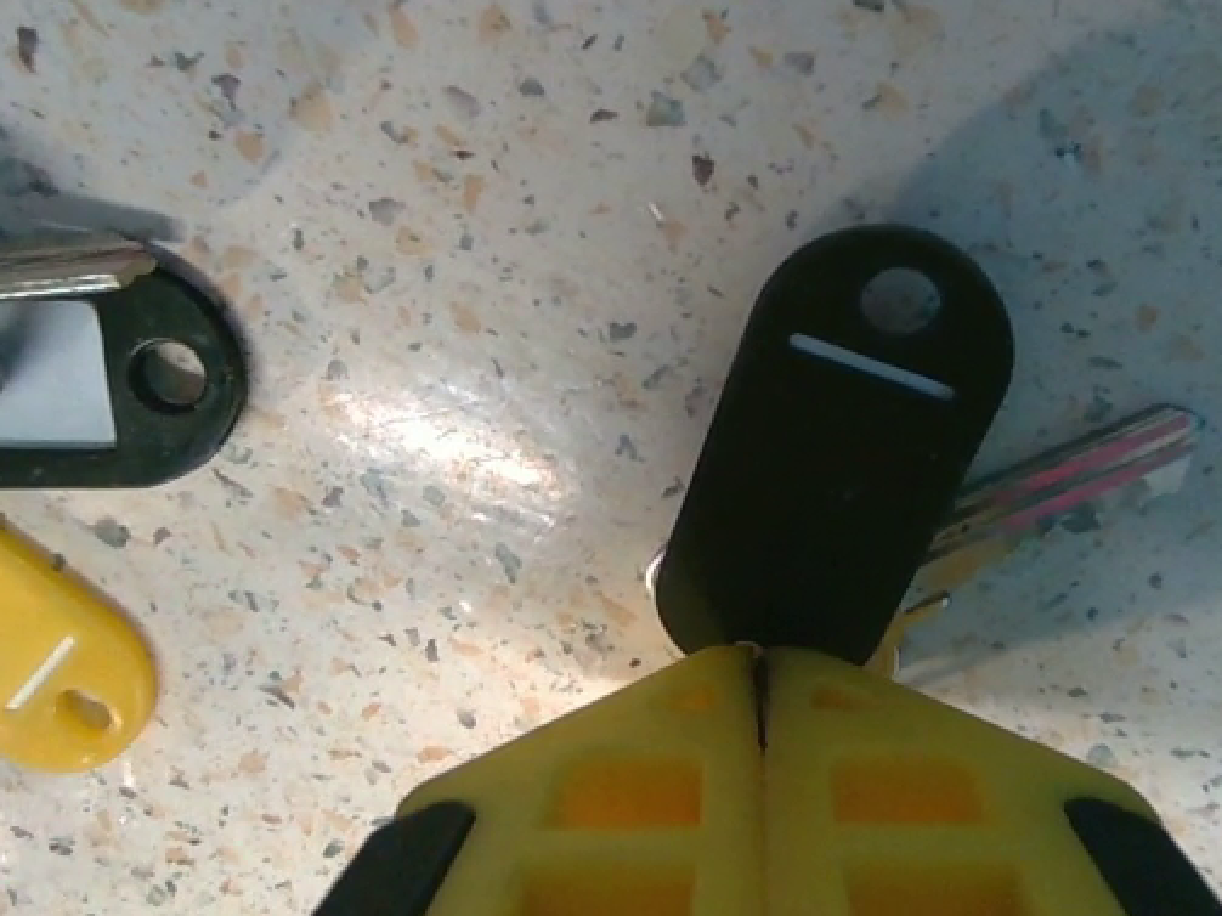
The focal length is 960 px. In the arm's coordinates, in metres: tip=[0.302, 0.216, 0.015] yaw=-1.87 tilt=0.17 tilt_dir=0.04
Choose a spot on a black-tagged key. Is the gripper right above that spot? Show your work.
Black-tagged key: pixel (834, 445)
Spot straight below the gripper: (768, 671)
Gap right in the image ≈ 0.006 m
Gap up in the image ≈ 0.027 m
Image right, in the arm's axes = (cos(yaw), sin(yaw)) = (cos(-1.87), sin(-1.87)) = (-0.295, -0.956)
Image up, in the arm's axes = (-sin(yaw), cos(yaw)) = (0.956, -0.295)
Move = gap right × image right + gap up × image up = 0.006 × (-0.295, -0.956) + 0.027 × (0.956, -0.295) = (0.024, -0.014) m
Target = tip + move = (0.302, 0.216) + (0.024, -0.014) = (0.326, 0.202) m
Distance to move = √(0.024² + (-0.014)²) = 0.028 m
Lined up (within 0.02 m)? 0.028 ≥ 0.02, so no
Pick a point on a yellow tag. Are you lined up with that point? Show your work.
Yellow tag: pixel (44, 676)
Spot straight below the gripper: (768, 671)
Gap right in the image ≈ -0.078 m
Gap up in the image ≈ -0.003 m
Image right, in the arm's axes = (cos(yaw), sin(yaw)) = (cos(-1.87), sin(-1.87)) = (-0.295, -0.956)
Image up, in the arm's axes = (-sin(yaw), cos(yaw)) = (0.956, -0.295)
Move = gap right × image right + gap up × image up = -0.078 × (-0.295, -0.956) + (-0.003) × (0.956, -0.295) = (0.020, 0.075) m
Target = tip + move = (0.302, 0.216) + (0.020, 0.075) = (0.322, 0.291) m
Distance to move = √(0.020² + 0.075²) = 0.078 m
Lined up (within 0.02 m)? 0.078 ≥ 0.02, so no
